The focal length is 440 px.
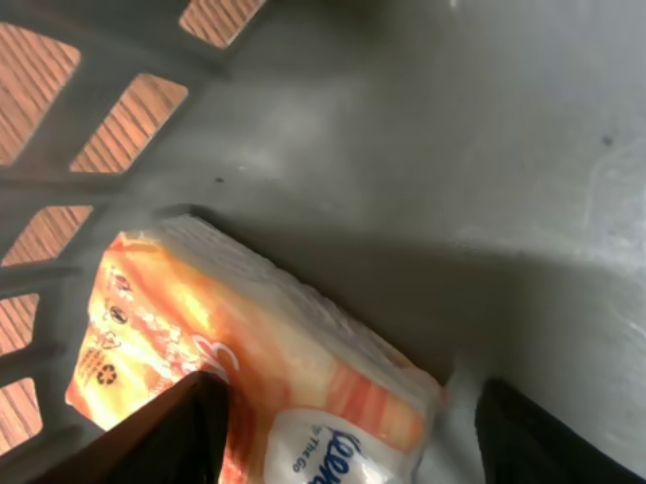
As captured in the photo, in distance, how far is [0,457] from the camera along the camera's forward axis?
0.11 meters

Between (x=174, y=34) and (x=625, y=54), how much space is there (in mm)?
79

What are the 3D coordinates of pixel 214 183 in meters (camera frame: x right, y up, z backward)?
(-0.026, 0.014, -0.108)

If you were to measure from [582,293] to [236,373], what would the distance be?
7.0cm

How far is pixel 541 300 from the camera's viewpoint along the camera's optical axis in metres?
0.09

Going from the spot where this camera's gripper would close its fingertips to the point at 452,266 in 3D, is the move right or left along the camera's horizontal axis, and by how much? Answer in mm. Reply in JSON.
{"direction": "right", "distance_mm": 23}

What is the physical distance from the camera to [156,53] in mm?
75

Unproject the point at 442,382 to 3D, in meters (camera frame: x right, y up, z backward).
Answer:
(0.027, -0.032, -0.099)

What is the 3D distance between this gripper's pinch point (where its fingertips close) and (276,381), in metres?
0.02

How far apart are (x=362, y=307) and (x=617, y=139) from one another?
62 millimetres

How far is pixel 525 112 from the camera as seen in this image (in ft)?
0.27

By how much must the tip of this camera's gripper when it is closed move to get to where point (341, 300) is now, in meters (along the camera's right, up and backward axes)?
(0.000, 0.020, -0.009)

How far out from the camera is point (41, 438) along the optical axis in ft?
0.39

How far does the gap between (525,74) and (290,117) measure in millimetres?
50

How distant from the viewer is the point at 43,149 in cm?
7.9

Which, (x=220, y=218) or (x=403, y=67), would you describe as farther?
(x=220, y=218)

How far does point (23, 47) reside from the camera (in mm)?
62

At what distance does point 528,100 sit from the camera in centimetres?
8.2

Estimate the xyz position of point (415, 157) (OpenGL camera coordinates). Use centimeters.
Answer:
(2.0, 1.8, -9.2)

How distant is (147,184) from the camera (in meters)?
0.10

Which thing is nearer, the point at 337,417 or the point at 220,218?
the point at 337,417

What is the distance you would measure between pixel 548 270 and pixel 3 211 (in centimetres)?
10.6

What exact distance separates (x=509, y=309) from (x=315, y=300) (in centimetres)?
4.2

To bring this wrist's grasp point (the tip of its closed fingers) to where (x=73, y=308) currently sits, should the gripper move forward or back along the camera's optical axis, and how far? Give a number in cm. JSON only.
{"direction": "forward", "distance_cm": 2.5}
